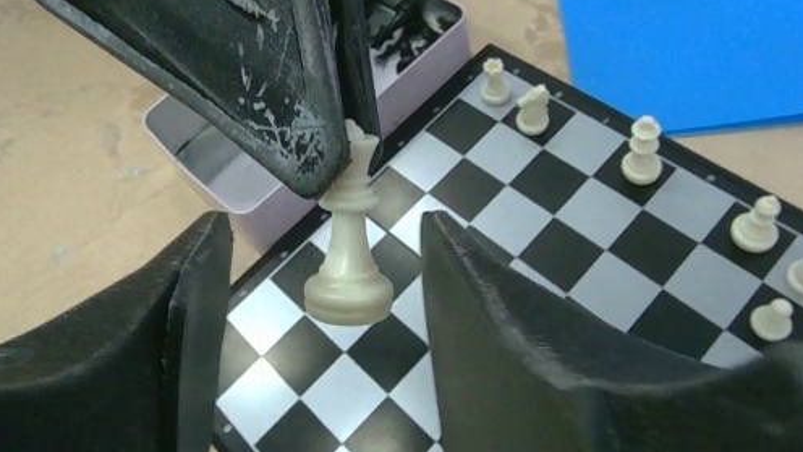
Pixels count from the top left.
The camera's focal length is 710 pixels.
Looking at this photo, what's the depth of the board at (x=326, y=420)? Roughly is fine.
34 cm

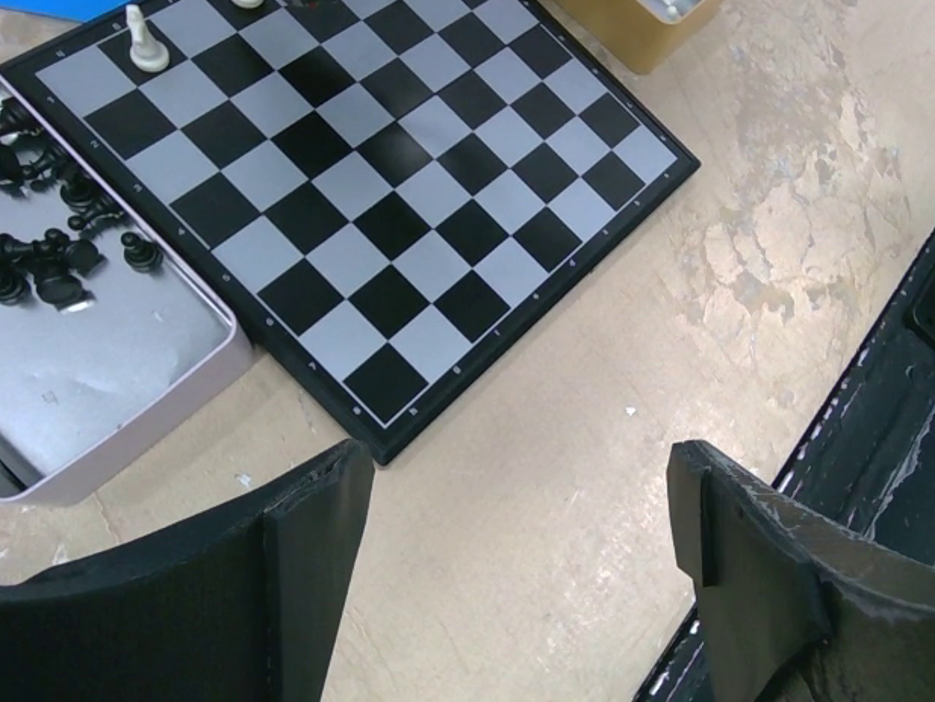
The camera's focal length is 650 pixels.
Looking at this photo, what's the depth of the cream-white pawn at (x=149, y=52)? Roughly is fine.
34 cm

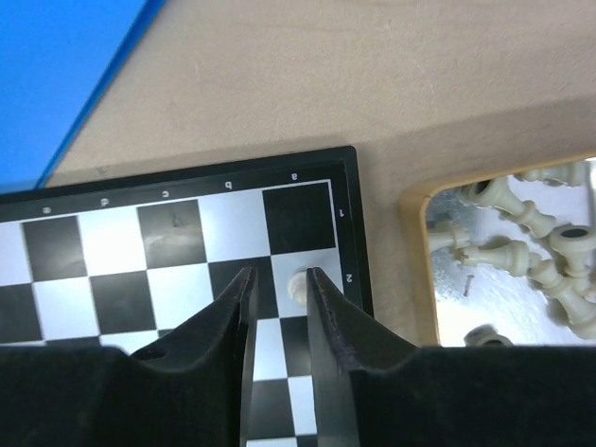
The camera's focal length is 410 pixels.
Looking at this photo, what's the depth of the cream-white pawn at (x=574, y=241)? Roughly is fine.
18 cm

